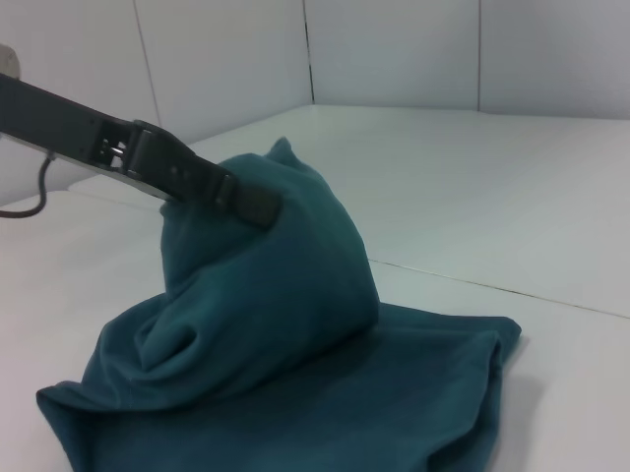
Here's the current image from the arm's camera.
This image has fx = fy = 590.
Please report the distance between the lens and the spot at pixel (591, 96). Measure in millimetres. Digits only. 947
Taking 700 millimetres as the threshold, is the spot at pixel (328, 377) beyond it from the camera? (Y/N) N
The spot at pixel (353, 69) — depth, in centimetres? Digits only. 120.5
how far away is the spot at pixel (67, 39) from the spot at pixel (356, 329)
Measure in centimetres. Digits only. 71.5
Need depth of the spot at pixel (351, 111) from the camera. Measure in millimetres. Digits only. 1196
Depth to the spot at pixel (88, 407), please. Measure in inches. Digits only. 14.9
